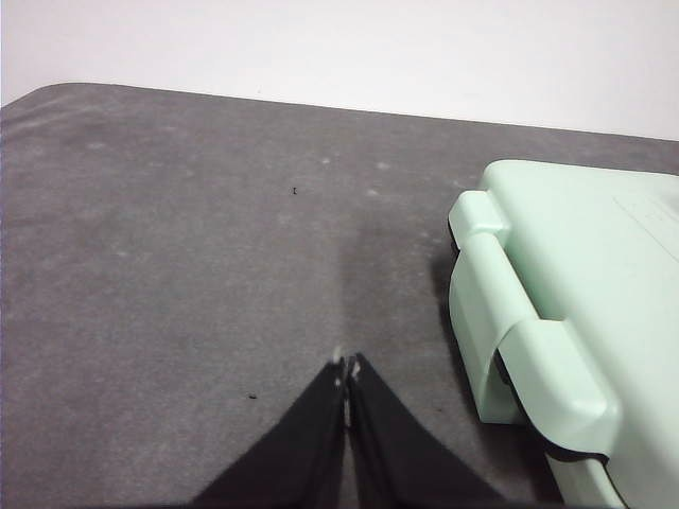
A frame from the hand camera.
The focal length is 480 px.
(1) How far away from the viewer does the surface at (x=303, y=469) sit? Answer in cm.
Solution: 7.3 cm
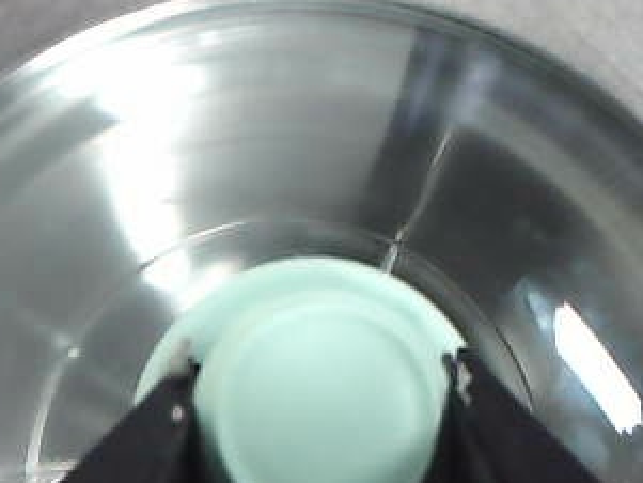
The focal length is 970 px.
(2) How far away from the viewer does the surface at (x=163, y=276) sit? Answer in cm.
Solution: 18.6 cm
